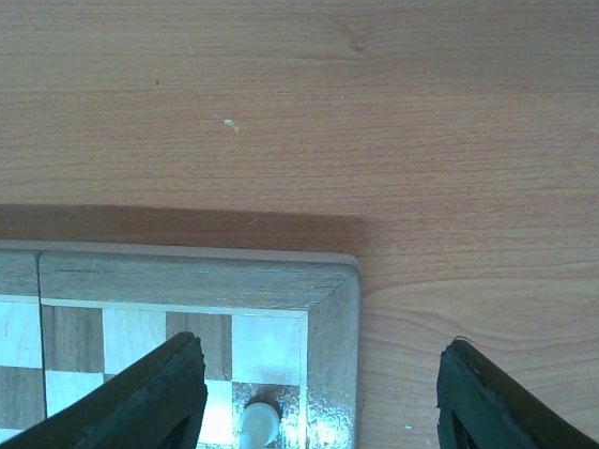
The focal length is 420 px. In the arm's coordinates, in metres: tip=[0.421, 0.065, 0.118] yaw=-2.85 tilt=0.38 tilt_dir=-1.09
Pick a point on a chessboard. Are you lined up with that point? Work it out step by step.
Chessboard: pixel (71, 313)
Where the gripper would land: (340, 277)
Offset right in the picture ≈ -0.121 m
Offset up in the picture ≈ -0.019 m
Picture right, in the arm's axes = (cos(yaw), sin(yaw)) = (cos(-2.85), sin(-2.85)) = (-0.958, -0.287)
Picture up, in the arm's axes = (-sin(yaw), cos(yaw)) = (0.287, -0.958)
Move = offset right * picture right + offset up * picture up = -0.121 * (-0.958, -0.287) + (-0.019) * (0.287, -0.958) = (0.110, 0.053) m
Goal = tip + move = (0.421, 0.065) + (0.110, 0.053) = (0.531, 0.118) m
Length of the move = sqrt(0.110^2 + 0.053^2) = 0.122 m
Lined up (within 0.02 m)? 0.122 >= 0.02, so no
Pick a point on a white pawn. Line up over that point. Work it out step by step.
White pawn: pixel (259, 421)
Where the gripper would land: (340, 277)
Offset right in the picture ≈ -0.034 m
Offset up in the picture ≈ -0.060 m
Picture right, in the arm's axes = (cos(yaw), sin(yaw)) = (cos(-2.85), sin(-2.85)) = (-0.958, -0.287)
Picture up, in the arm's axes = (-sin(yaw), cos(yaw)) = (0.287, -0.958)
Move = offset right * picture right + offset up * picture up = -0.034 * (-0.958, -0.287) + (-0.060) * (0.287, -0.958) = (0.015, 0.067) m
Goal = tip + move = (0.421, 0.065) + (0.015, 0.067) = (0.436, 0.132) m
Length of the move = sqrt(0.015^2 + 0.067^2) = 0.069 m
Lined up to begin with (within 0.02 m)? 0.069 >= 0.02, so no
